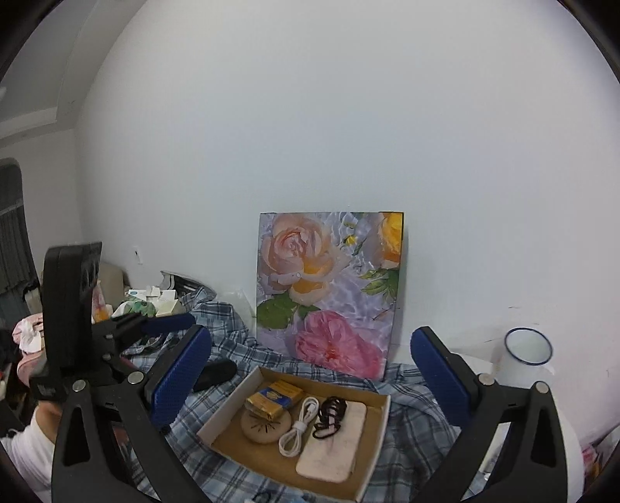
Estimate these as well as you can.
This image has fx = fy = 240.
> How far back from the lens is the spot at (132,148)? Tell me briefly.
Looking through the camera, the spot at (132,148) is about 29.1 in away.
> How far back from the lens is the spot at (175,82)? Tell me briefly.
Looking through the camera, the spot at (175,82) is about 20.7 in away.
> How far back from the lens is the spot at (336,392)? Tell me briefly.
Looking through the camera, the spot at (336,392) is about 13.6 in away.
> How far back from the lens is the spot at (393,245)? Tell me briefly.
Looking through the camera, the spot at (393,245) is about 14.3 in away.
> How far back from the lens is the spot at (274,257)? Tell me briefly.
Looking through the camera, the spot at (274,257) is about 19.2 in away.
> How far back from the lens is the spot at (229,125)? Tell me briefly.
Looking through the camera, the spot at (229,125) is about 19.6 in away.
